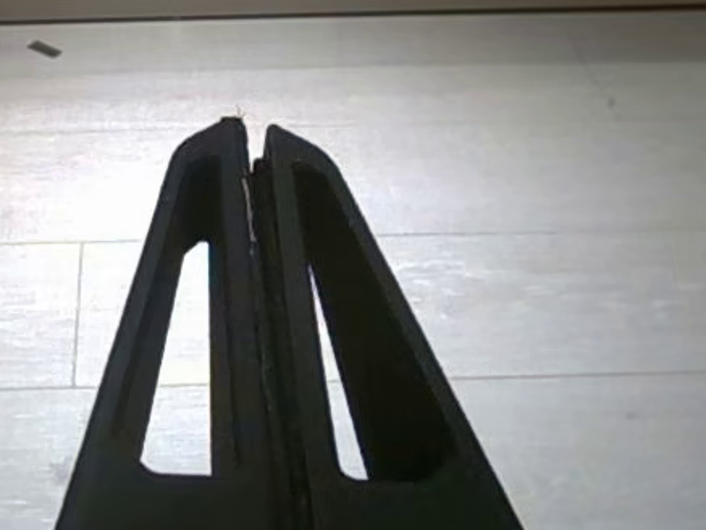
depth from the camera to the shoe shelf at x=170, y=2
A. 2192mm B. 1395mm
B. 1395mm
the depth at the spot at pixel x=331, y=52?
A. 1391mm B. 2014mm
A. 1391mm
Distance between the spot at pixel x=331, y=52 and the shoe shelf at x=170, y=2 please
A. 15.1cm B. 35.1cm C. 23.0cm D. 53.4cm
C. 23.0cm
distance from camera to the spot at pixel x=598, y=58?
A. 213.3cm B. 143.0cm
B. 143.0cm
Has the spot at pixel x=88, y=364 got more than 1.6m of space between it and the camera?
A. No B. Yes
A. No
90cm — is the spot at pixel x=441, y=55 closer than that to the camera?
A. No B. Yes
A. No
